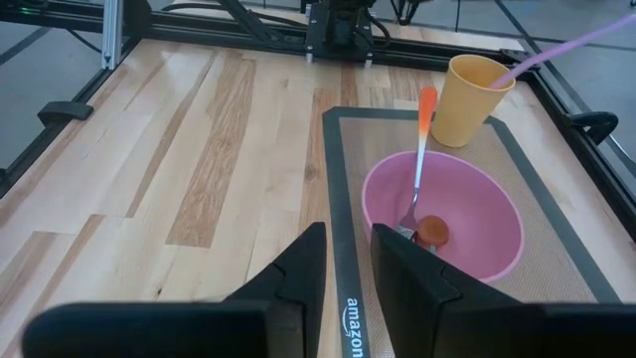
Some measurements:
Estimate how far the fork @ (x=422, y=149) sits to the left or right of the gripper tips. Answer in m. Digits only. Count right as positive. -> 0.10
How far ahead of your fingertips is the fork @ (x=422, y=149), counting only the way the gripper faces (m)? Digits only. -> 0.23
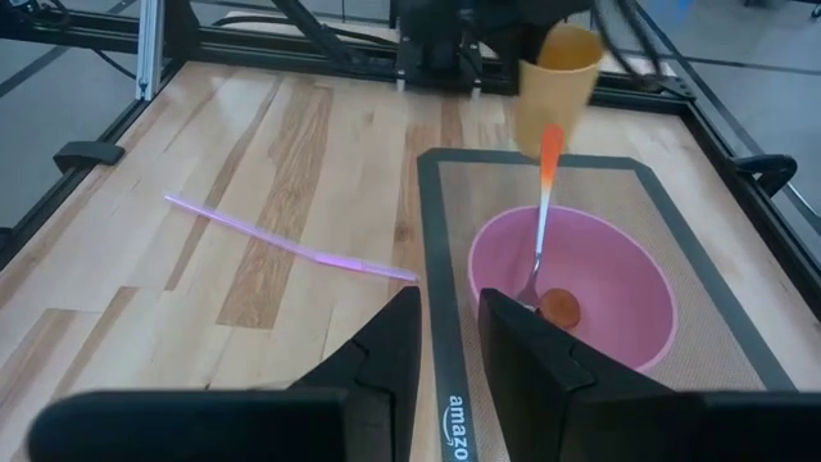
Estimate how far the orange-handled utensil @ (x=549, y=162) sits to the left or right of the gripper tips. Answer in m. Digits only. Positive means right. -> 0.10
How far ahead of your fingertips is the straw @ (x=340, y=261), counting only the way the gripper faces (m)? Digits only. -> 0.25
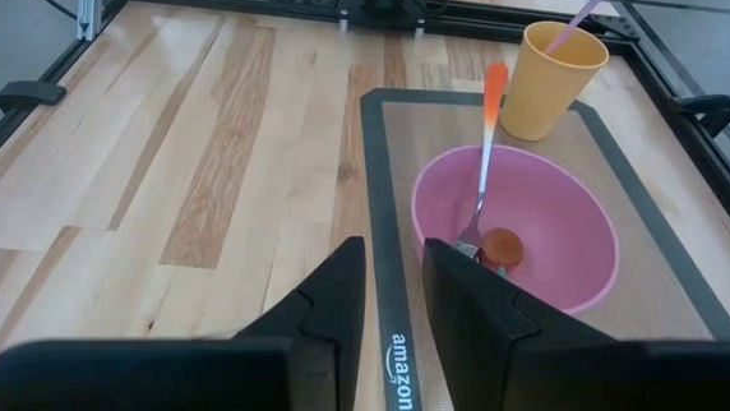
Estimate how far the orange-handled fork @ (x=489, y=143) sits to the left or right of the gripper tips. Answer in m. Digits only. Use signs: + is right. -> 0.10
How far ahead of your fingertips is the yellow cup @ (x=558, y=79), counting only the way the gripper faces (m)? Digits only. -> 0.31
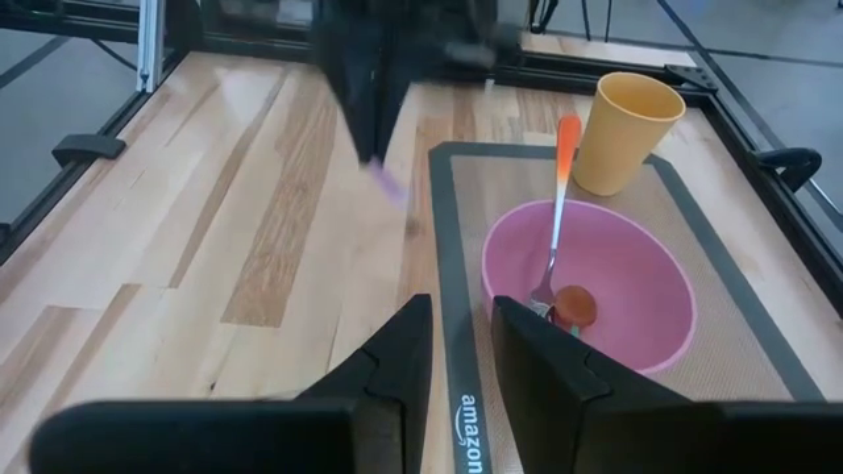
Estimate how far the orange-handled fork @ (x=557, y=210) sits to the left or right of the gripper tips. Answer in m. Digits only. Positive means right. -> 0.10
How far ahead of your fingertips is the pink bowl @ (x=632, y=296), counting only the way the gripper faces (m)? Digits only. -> 0.21
